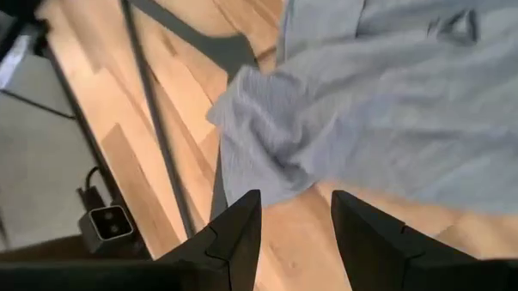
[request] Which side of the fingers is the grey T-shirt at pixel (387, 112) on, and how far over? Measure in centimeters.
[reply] 9.4 centimeters right, approximately.
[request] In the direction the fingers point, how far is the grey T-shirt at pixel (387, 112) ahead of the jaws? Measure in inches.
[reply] Roughly 6.1 inches.
